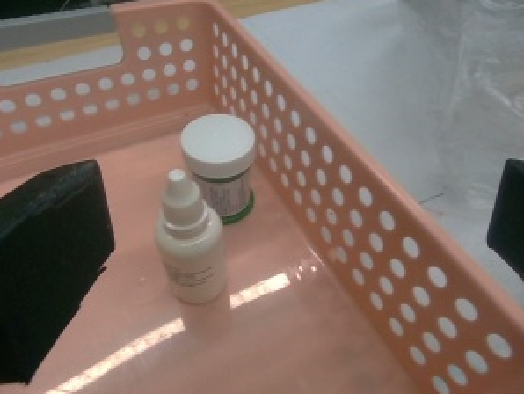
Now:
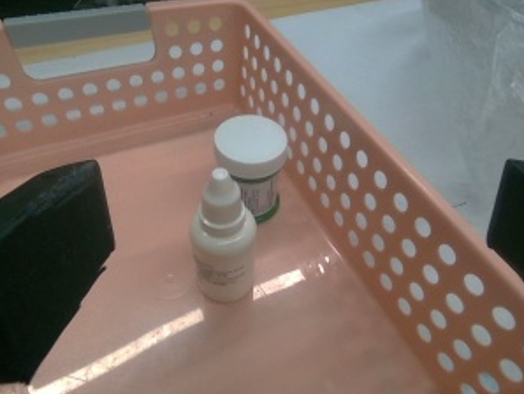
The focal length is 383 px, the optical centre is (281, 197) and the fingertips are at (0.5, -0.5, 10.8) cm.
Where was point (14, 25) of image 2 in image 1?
out of view
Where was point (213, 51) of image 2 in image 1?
[183, 51]
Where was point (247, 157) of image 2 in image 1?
[213, 157]
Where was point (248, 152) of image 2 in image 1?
[215, 151]
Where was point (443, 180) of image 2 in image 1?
[419, 172]
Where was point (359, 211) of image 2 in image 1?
[329, 207]
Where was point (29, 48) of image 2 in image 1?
out of view
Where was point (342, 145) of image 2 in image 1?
[308, 140]
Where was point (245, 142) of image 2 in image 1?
[211, 142]
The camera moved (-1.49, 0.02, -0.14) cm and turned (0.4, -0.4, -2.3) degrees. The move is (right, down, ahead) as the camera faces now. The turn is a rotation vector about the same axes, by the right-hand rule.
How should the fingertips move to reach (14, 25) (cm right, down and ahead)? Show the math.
Same point in image 1: out of view, so can't triangulate
Estimated depth ≈ 21.4 cm
Right of the camera ≈ -15.1 cm
Down from the camera ≈ -9.7 cm
From the fingertips = (right, down, depth) − fingertips = (-15.1, -9.7, 21.4) − (0.5, -0.5, 10.8) = (-15.6, -9.2, 10.6) cm
Between the fingers? no
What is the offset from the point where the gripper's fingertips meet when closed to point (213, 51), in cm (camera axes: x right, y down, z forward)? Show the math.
Same point in image 1: (183, 51)
Lens distortion: small
Without the rotation = (183, 51) rotated by (-0.4, 0.4, 2.3) degrees = (192, 51)
Disparity in x = 192 − 213 = -21 px
Pixels from centre = 192 − 281 = -89 px
Depth = (focal length × move right − pixels from centre × move ahead) / disparity = (383 × (-1.49) − (-89) × (-0.14)) / (-21) = (-570.67 − 12.46) / (-21) = -583.13 / (-21) = 27.8 cm
Right of the camera = (x − centre x) × depth / focal length = (213 − 281) × 27.8 / 383 = -4.9 cm
Down from the camera = (y − centre y) × depth / focal length = (51 − 197) × 27.8 / 383 = -10.6 cm
From the fingertips = (right, down, depth) − fingertips = (-4.9, -10.6, 27.8) − (0.5, -0.5, 10.8) = (-5.4, -10.1, 17.0) cm
Between the fingers? no
